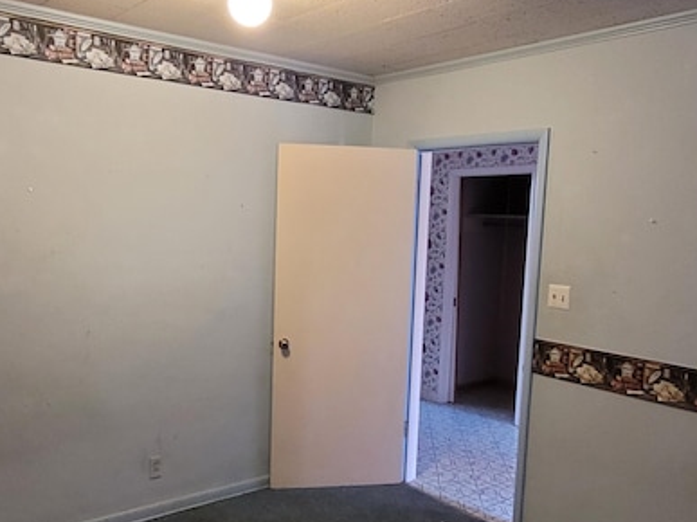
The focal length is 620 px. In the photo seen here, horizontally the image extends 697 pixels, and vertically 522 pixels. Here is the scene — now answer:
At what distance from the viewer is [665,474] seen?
8.54 ft

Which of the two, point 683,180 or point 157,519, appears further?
point 157,519

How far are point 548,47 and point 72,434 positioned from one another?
9.41 ft

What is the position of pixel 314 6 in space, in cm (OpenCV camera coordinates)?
(-14, -101, 256)

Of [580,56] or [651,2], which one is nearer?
[651,2]

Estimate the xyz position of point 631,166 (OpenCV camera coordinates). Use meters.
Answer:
(1.18, -0.39, 2.74)

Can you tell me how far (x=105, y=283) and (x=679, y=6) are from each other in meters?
2.65

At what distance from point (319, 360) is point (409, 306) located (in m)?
0.63

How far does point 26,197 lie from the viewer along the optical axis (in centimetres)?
266

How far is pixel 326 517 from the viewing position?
10.6 ft

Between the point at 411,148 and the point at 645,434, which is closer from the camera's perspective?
the point at 645,434

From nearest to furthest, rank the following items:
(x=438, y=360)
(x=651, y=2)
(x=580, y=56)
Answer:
(x=651, y=2) < (x=580, y=56) < (x=438, y=360)

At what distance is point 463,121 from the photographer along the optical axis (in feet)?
11.2

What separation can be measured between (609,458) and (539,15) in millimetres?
1902

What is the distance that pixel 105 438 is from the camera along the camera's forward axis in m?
2.95

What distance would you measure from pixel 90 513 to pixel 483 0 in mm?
2883

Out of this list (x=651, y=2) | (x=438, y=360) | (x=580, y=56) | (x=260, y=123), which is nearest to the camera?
(x=651, y=2)

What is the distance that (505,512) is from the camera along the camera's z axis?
11.1 ft

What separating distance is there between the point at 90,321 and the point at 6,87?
1.08 metres

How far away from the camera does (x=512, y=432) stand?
482cm

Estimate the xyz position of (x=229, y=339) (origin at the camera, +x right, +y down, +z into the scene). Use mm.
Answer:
(-659, 435, 3384)

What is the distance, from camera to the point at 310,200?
11.5ft

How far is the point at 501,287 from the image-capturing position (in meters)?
6.41
